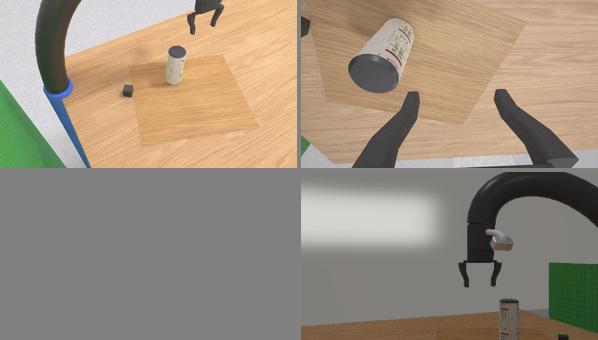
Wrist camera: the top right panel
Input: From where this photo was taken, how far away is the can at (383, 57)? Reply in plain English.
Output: 6.2 inches, roughly.
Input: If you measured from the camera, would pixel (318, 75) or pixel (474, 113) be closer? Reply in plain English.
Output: It looks like pixel (318, 75) is nearer.
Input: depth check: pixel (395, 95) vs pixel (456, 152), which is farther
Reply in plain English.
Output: I think pixel (456, 152).
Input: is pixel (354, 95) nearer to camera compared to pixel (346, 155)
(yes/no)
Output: Yes
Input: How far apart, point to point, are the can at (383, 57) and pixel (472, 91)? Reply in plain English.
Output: Estimated: 9.7 inches.
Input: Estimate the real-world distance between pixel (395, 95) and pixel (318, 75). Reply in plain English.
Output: ~6.3 inches
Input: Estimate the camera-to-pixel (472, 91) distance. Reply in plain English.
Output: The depth is 14.4 inches.
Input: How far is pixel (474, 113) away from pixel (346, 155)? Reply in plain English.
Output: Around 18.5 inches.
